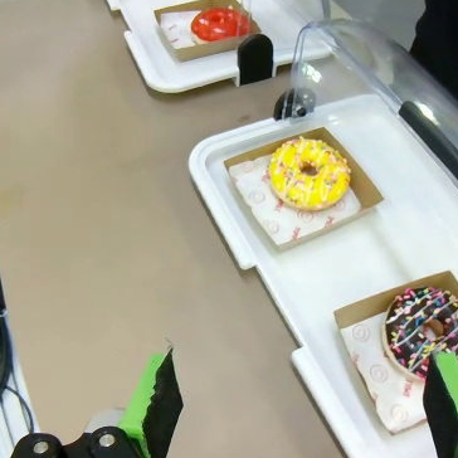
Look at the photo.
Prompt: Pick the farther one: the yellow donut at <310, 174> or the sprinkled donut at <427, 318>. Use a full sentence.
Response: Comparing the sprinkled donut at <427, 318> and the yellow donut at <310, 174>, the more distant object is the yellow donut.

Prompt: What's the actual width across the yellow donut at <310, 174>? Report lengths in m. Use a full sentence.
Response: The yellow donut at <310, 174> is roughly 0.091 meters across.

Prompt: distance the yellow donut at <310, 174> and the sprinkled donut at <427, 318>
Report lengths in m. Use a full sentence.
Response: The vector from the yellow donut at <310, 174> to the sprinkled donut at <427, 318> has a length of 0.210 meters.

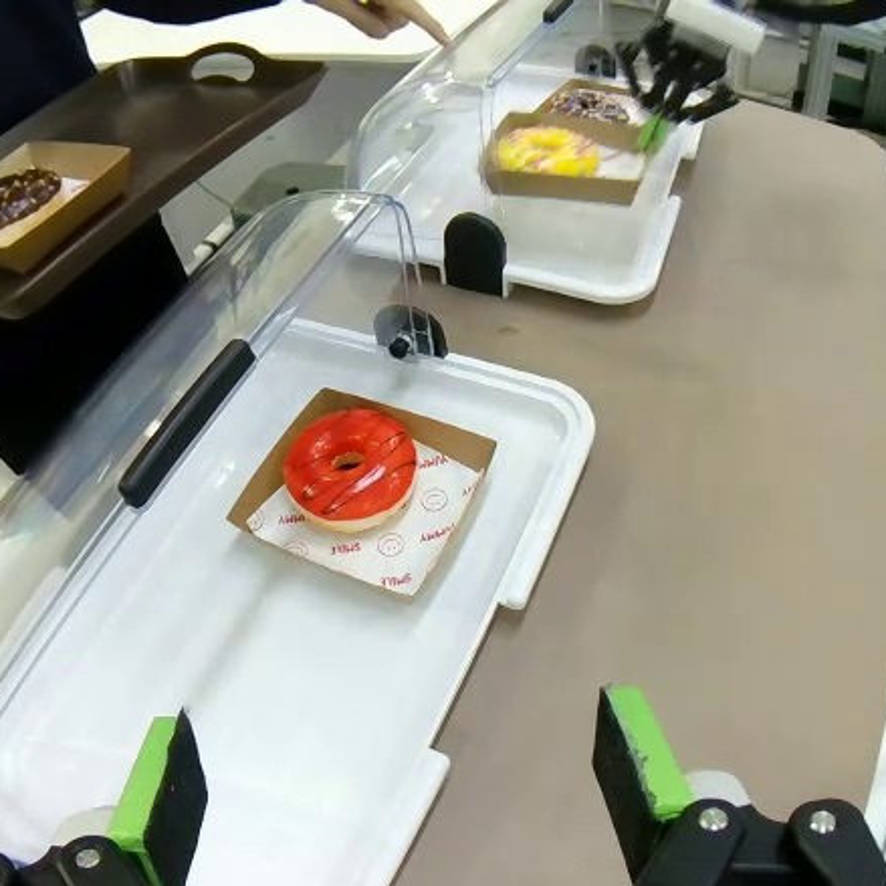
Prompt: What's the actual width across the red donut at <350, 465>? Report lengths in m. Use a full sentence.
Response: The red donut at <350, 465> is roughly 0.090 meters across.

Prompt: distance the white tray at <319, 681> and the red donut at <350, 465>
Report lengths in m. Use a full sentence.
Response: The vector from the white tray at <319, 681> to the red donut at <350, 465> has a length of 0.147 meters.

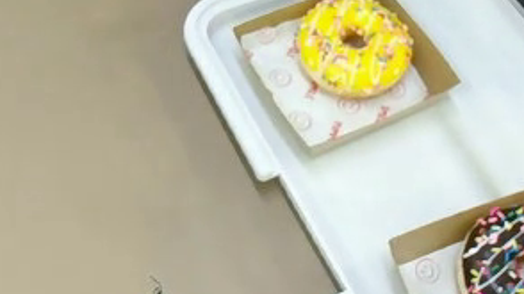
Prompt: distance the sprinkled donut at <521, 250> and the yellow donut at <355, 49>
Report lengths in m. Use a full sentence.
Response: The vector from the sprinkled donut at <521, 250> to the yellow donut at <355, 49> has a length of 0.205 meters.

